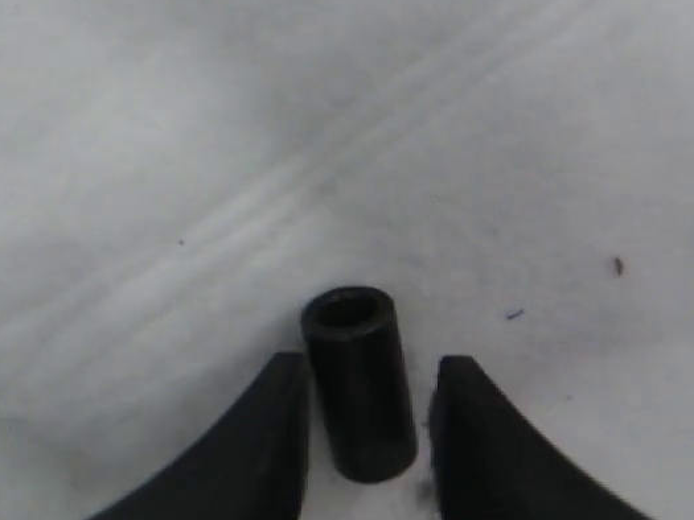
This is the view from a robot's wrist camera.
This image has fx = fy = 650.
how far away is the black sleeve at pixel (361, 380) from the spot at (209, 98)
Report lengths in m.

0.06 m

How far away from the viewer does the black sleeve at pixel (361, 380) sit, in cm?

12 cm

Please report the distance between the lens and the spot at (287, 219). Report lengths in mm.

124 mm

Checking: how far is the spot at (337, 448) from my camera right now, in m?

0.13 m

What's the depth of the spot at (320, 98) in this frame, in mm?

116 mm

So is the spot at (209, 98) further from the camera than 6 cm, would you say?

yes

